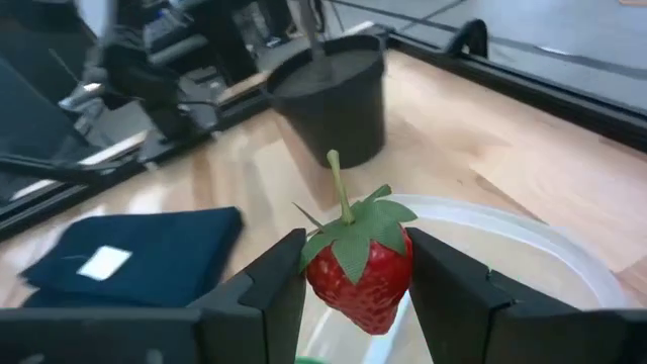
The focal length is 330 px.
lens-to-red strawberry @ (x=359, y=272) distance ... 9 centimetres.
